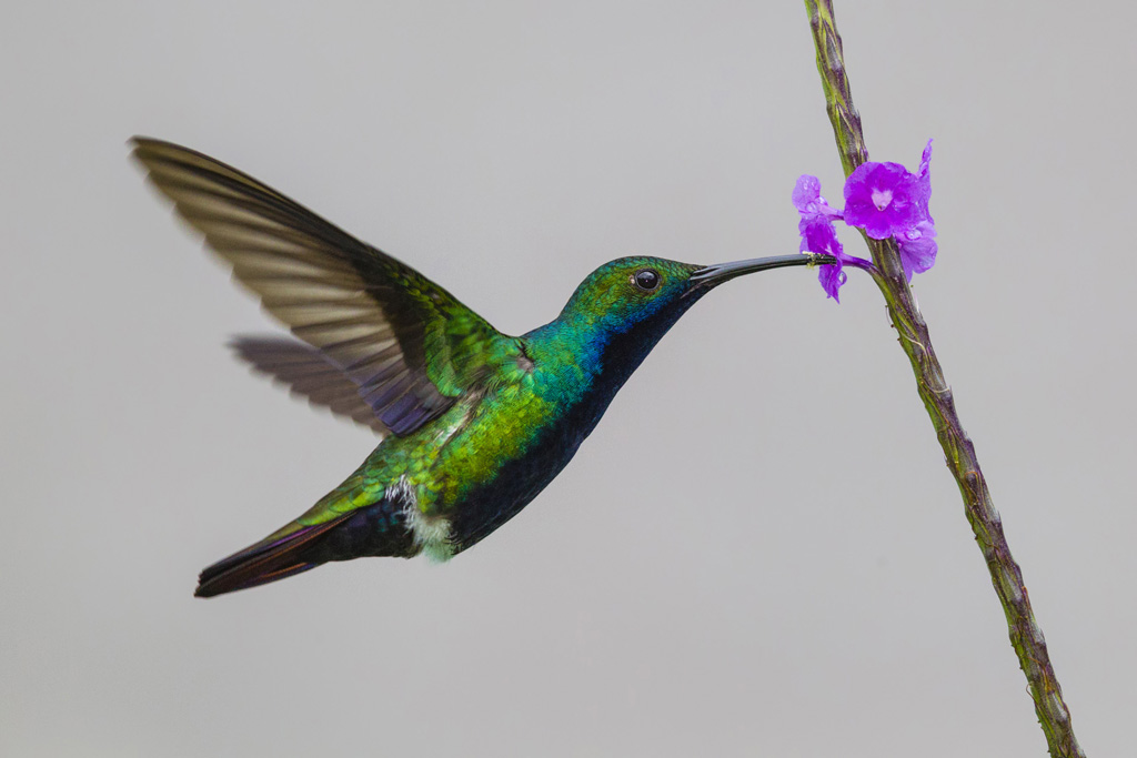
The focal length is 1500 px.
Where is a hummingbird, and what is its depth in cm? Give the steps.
Location: (416, 371)
Edges: (138, 160), (604, 411)
Span in the image = sqrt((604 - 138)^2 + (411 - 160)^2) = 529 px
Physical span ≈ 8.7 cm
Distance from the camera = focal length * physical span / span in the image = 1500 * 8.7 / 529 = 24.7 cm
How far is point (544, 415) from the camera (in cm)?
24.4
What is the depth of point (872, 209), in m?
0.22
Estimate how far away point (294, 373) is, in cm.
27.5
